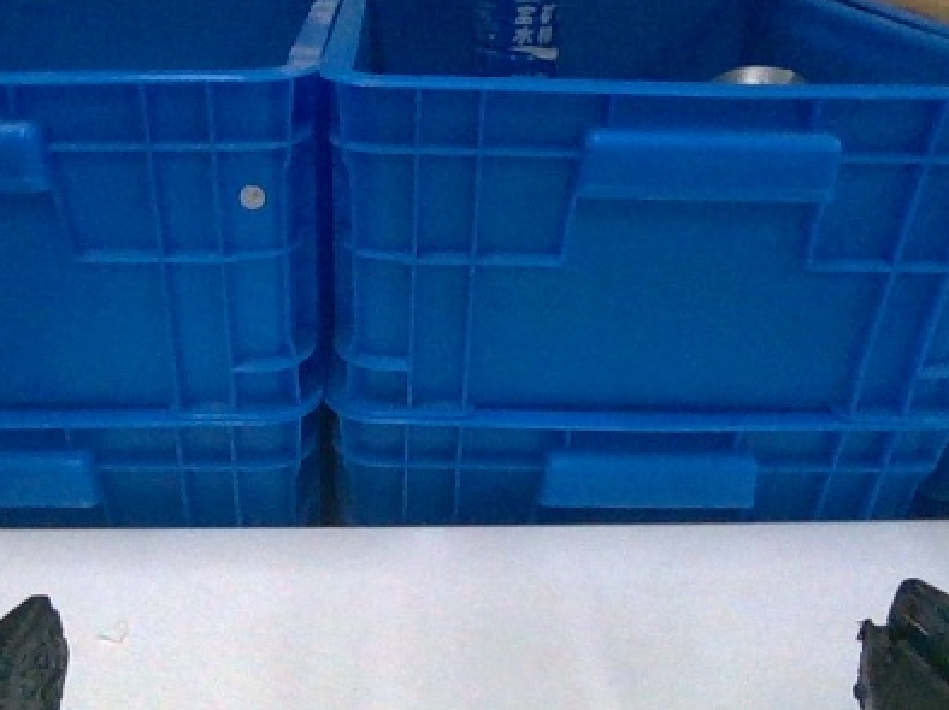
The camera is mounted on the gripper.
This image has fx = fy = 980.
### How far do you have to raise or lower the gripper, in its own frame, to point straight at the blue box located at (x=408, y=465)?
down: 196mm

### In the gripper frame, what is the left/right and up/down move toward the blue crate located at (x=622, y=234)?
right: 94mm, down: 76mm

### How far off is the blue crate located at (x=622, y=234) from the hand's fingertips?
348mm

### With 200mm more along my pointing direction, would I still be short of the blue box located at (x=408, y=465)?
yes

